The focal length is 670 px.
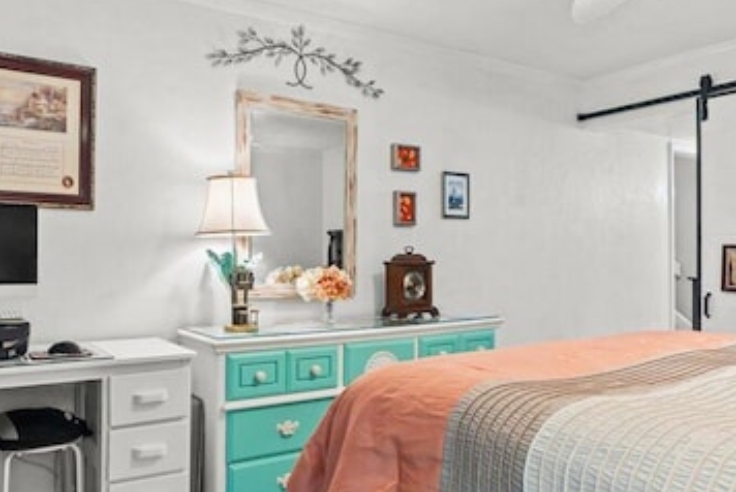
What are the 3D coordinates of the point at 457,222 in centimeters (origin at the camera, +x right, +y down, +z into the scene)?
(54, -14, 423)

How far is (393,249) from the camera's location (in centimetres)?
392

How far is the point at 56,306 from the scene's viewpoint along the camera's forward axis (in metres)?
2.79

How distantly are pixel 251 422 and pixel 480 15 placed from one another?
2.42 m

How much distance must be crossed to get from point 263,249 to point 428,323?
0.94 meters

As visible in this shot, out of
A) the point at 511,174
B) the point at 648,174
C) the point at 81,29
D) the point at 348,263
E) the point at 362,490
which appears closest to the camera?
the point at 362,490

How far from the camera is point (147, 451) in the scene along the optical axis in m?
2.46

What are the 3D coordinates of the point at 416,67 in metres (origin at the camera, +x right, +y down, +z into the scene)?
(0.27, -1.04, 4.08)

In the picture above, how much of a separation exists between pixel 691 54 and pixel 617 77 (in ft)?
1.65

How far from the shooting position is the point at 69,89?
2.87m

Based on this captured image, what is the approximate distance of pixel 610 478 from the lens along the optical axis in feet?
3.54

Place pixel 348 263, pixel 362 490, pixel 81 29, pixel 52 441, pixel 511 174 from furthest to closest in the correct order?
pixel 511 174 → pixel 348 263 → pixel 81 29 → pixel 52 441 → pixel 362 490

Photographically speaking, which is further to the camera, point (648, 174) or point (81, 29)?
point (648, 174)

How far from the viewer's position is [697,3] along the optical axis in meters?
3.63

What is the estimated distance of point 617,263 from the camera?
510 centimetres

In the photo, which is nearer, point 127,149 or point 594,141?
point 127,149

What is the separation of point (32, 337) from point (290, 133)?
1.63 meters

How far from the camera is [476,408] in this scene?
4.39 ft

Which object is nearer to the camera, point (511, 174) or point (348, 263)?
point (348, 263)

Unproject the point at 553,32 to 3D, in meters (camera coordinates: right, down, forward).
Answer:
(1.02, -1.19, 3.97)

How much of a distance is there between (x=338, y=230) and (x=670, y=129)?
2914 mm

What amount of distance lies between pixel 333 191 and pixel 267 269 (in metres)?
0.59

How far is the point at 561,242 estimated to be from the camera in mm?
4780
